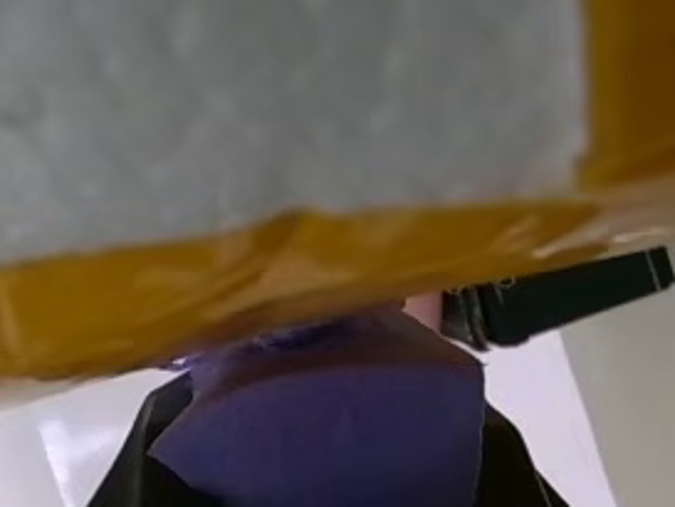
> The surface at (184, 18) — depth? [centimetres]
5.1 centimetres
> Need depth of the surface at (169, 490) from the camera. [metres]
0.068 metres
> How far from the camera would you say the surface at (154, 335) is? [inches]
2.4 inches
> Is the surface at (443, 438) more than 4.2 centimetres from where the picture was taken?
yes
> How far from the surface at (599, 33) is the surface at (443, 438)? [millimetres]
28 millimetres
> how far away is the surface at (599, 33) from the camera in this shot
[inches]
2.2 inches
